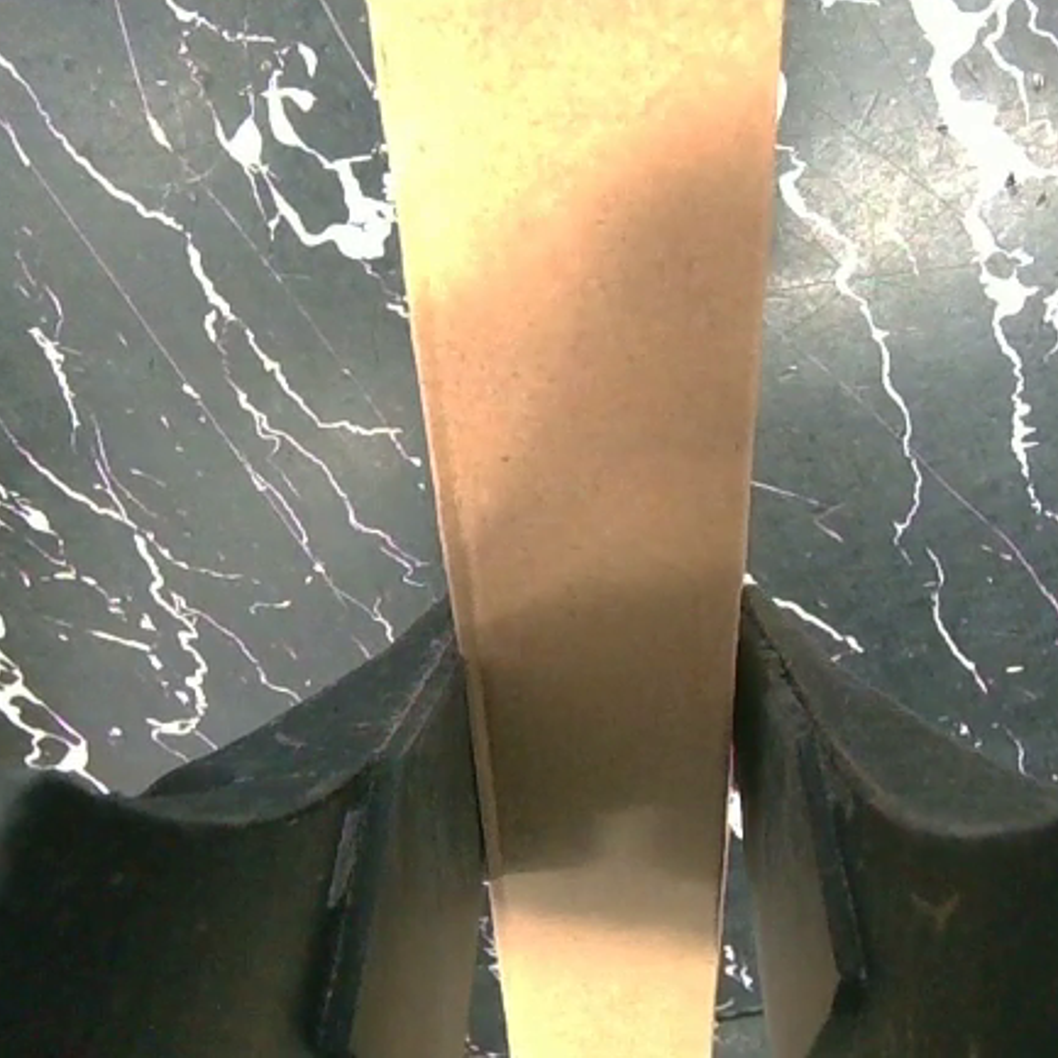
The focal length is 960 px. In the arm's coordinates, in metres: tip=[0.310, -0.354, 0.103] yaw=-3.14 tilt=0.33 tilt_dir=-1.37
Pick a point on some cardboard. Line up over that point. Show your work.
Cardboard: pixel (577, 37)
Spot straight below the gripper: (615, 599)
Gap right in the picture ≈ 0.000 m
Gap up in the picture ≈ 0.085 m
Picture right, in the arm's axes = (cos(yaw), sin(yaw)) = (cos(-3.14), sin(-3.14)) = (-1.000, -0.002)
Picture up, in the arm's axes = (-sin(yaw), cos(yaw)) = (0.002, -1.000)
Move = gap right * picture right + gap up * picture up = 0.000 * (-1.000, -0.002) + 0.085 * (0.002, -1.000) = (0.000, -0.085) m
Target = tip + move = (0.310, -0.354) + (0.000, -0.085) = (0.310, -0.439) m
Length of the move = sqrt(0.000^2 + (-0.085)^2) = 0.085 m
Lined up to begin with (within 0.02 m)? 0.085 >= 0.02, so no
